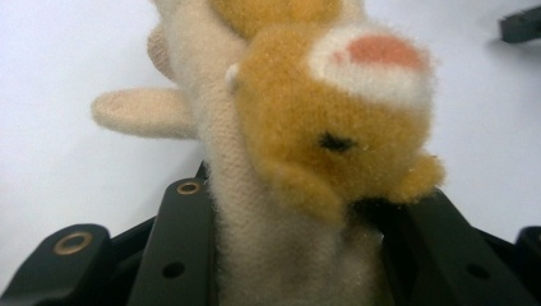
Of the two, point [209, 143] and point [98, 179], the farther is point [98, 179].
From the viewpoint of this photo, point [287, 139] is 6 cm away.
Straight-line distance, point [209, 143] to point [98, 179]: 14 cm.
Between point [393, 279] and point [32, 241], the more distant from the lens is point [32, 241].
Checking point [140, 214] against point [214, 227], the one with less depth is point [214, 227].
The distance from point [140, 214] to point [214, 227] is 12 cm.
